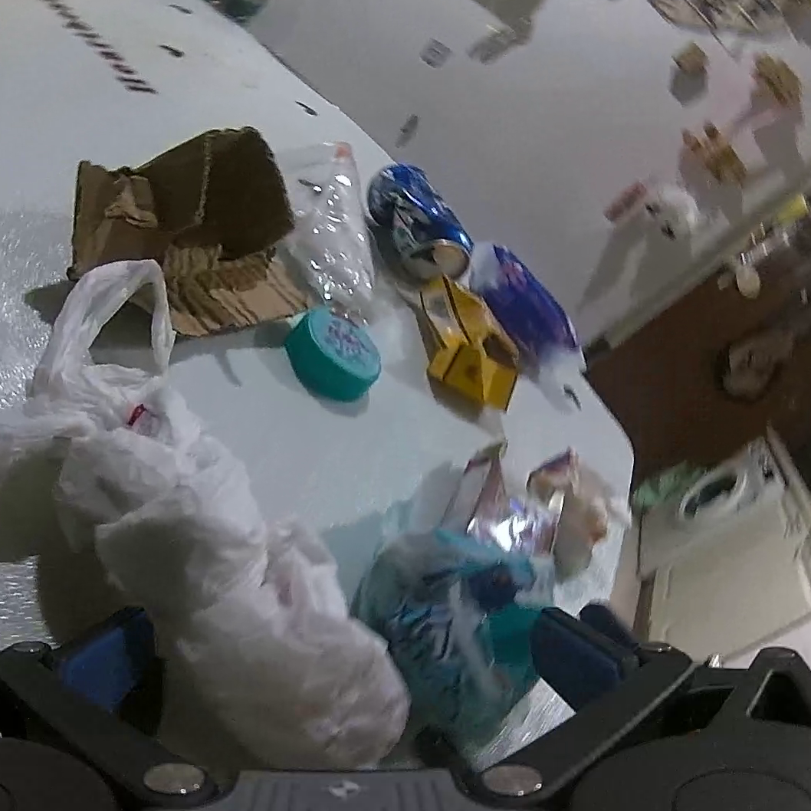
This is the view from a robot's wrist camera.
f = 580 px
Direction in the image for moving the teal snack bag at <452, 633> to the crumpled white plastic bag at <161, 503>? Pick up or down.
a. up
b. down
a
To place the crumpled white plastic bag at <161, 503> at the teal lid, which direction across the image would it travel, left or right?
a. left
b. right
b
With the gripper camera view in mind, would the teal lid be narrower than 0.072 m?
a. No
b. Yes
b
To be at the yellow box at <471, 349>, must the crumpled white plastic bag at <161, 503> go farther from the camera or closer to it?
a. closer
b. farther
b
